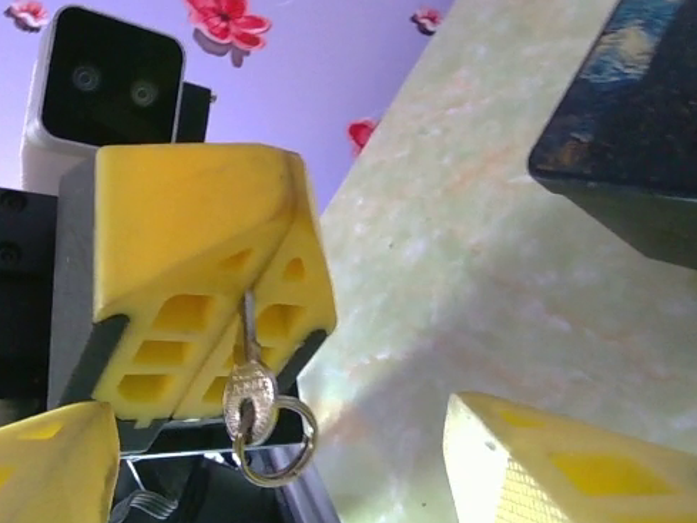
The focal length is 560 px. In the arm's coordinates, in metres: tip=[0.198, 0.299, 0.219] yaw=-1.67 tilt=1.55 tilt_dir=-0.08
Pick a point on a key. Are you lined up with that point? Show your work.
Key: pixel (251, 394)
Spot straight below the gripper: (281, 423)
Error right in the image ≈ 0.001 m
Error up in the image ≈ 0.003 m
Image right, in the arm's axes = (cos(yaw), sin(yaw)) = (cos(-1.67), sin(-1.67)) = (-0.099, -0.995)
Image up, in the arm's axes = (-sin(yaw), cos(yaw)) = (0.995, -0.099)
Move = error right · image right + error up · image up = 0.001 · (-0.099, -0.995) + 0.003 · (0.995, -0.099) = (0.003, -0.001) m
New position = tip + move = (0.198, 0.299) + (0.003, -0.001) = (0.201, 0.298) m
Length of the move = √(0.003² + (-0.001)²) = 0.003 m
Lined up (within 0.02 m)? 0.003 < 0.02, so yes
